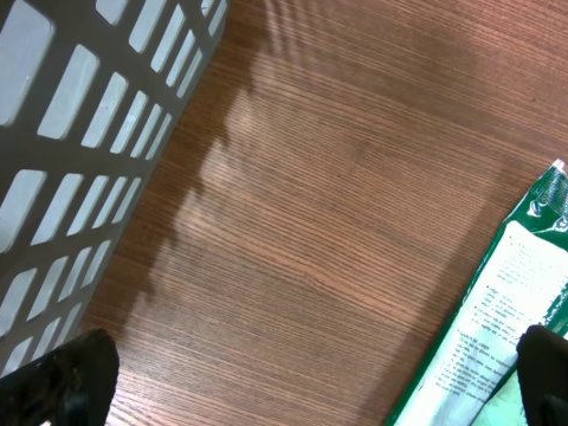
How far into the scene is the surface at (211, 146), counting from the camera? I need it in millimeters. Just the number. 255
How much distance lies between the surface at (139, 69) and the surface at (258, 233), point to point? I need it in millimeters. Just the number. 124
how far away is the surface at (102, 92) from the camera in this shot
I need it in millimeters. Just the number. 145
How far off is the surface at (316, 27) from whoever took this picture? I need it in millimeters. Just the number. 249
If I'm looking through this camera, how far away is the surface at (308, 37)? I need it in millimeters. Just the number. 250
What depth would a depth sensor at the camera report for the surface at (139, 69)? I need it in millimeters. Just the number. 163
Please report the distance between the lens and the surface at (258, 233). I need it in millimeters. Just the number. 254
